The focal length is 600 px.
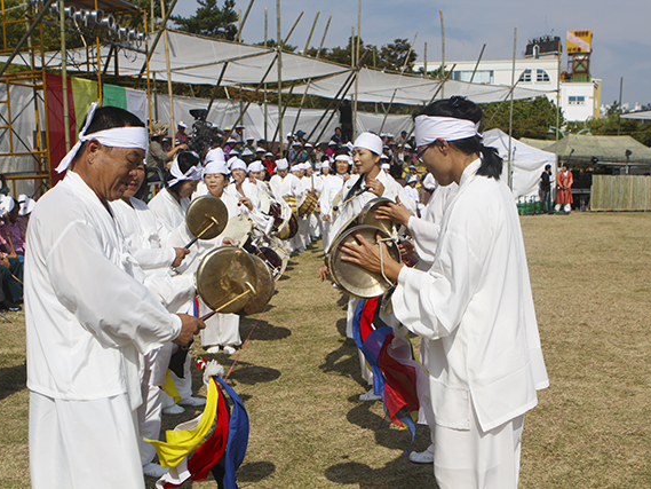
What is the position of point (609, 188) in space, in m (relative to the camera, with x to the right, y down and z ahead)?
(12.58, -2.49, 27.05)

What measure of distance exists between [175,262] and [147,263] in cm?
28

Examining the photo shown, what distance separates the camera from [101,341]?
2.35 m

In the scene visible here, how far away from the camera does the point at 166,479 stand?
2.99m

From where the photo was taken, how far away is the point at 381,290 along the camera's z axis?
9.66 feet

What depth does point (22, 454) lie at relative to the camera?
435cm

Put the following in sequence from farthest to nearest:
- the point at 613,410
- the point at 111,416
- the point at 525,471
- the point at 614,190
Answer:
the point at 614,190 → the point at 613,410 → the point at 525,471 → the point at 111,416

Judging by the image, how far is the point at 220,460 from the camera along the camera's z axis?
3061 millimetres

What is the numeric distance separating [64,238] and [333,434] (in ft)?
9.85

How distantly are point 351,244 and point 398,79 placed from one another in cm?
1642

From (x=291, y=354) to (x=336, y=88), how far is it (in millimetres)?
13825

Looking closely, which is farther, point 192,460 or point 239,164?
point 239,164

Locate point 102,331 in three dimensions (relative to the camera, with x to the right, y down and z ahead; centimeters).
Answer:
(-86, 33, 231)

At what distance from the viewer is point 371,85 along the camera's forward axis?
1822 cm

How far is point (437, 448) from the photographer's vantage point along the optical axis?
266 cm

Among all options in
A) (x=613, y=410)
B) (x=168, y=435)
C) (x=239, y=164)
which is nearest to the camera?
(x=168, y=435)

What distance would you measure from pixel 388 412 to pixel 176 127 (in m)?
12.8

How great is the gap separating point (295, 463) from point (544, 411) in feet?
7.12

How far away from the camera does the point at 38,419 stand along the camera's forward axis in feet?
7.94

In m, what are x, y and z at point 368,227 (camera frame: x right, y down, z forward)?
(0.22, -0.09, 3.06)

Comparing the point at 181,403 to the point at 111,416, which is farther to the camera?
the point at 181,403

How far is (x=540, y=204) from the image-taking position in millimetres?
26785

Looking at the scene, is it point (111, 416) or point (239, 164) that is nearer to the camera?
point (111, 416)
